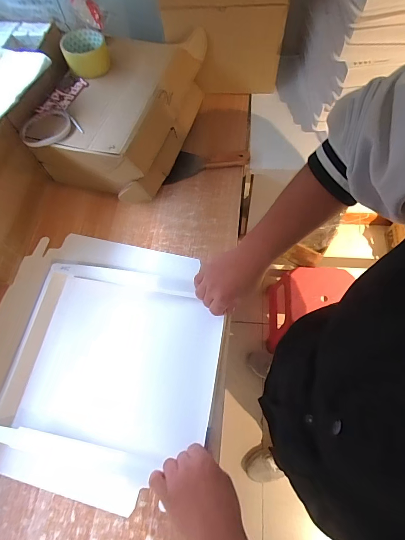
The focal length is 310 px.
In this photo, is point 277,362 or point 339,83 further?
point 339,83

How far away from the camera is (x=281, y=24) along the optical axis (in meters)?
0.606

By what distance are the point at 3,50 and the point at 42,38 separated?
0.082m

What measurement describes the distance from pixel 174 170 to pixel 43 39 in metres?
0.333

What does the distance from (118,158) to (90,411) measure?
40.5 centimetres

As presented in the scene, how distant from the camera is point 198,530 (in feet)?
1.051

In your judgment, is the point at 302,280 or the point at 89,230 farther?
the point at 302,280

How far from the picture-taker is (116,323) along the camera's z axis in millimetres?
526

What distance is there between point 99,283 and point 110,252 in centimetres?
7.5

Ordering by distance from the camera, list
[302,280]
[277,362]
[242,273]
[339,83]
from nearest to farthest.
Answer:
[242,273] < [277,362] < [339,83] < [302,280]

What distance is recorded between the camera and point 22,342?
1.708 feet

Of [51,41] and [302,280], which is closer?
[51,41]

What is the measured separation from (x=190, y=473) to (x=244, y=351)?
92.1cm

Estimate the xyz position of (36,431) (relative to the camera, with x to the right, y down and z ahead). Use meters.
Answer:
(-0.238, 0.231, 0.439)

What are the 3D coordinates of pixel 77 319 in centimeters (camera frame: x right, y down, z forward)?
(-21.3, 8.5, 52.3)

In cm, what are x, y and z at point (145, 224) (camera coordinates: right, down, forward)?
(-11.2, -8.9, 60.2)

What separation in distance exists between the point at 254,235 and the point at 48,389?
0.389 metres

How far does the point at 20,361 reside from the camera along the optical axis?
0.503m

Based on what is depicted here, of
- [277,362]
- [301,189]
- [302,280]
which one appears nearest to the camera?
[301,189]

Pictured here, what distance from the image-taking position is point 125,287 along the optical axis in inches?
20.92

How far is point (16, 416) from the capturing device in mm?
449

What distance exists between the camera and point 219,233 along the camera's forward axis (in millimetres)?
584

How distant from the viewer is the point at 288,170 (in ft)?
2.146
